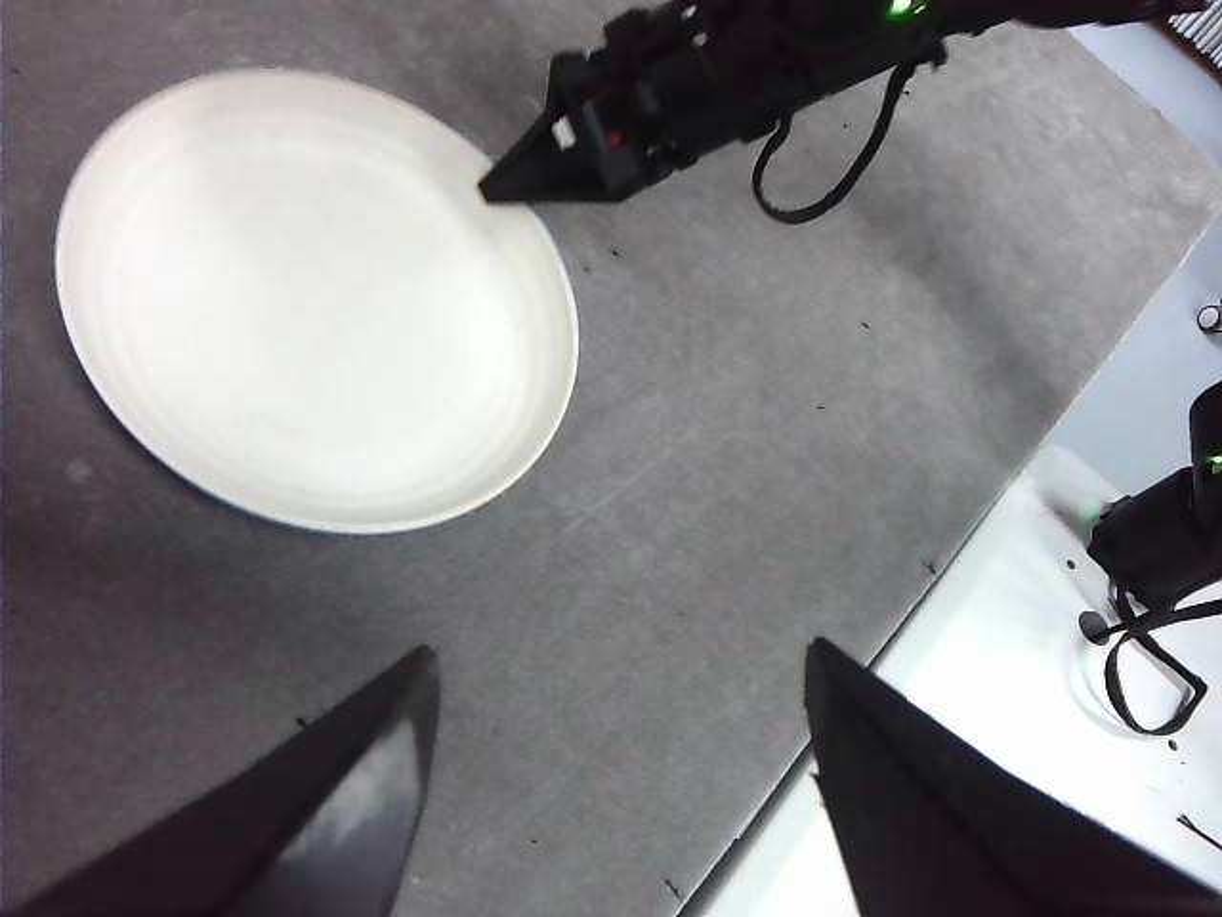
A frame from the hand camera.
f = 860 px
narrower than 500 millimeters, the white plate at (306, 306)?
yes
